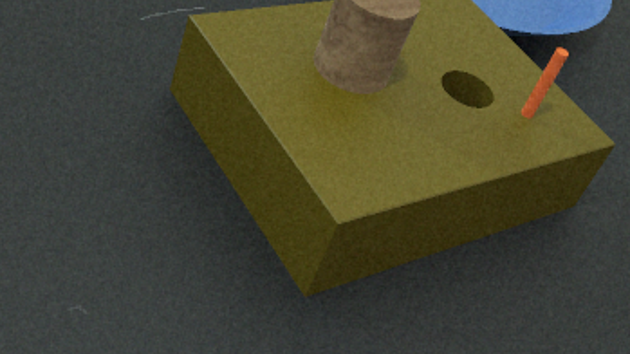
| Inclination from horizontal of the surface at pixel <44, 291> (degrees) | 0° |
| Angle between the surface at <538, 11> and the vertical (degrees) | 90° |
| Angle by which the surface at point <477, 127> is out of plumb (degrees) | 90° |
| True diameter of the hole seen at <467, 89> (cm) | 2.0 cm |
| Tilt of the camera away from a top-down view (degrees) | 48° |
